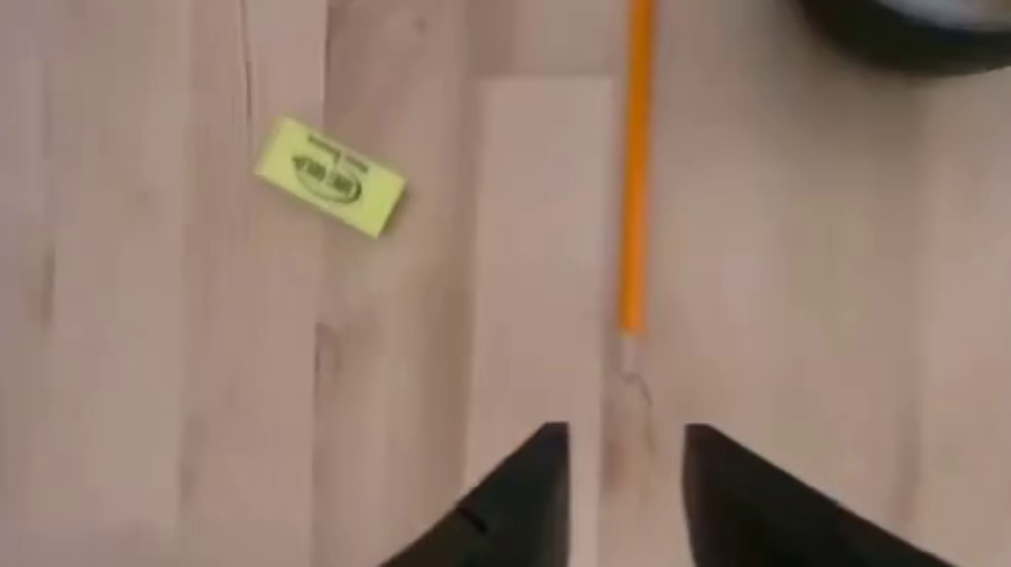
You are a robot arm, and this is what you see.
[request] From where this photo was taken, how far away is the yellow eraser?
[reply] 208 mm.
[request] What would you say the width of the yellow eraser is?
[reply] 20 mm.
